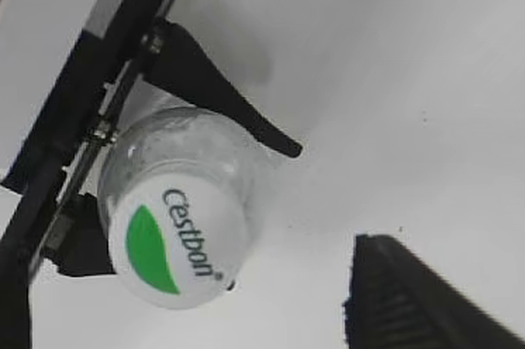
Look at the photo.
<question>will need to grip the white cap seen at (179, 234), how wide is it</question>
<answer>Approximately 32 mm.</answer>
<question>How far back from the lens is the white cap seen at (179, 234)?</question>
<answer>Roughly 158 mm.</answer>
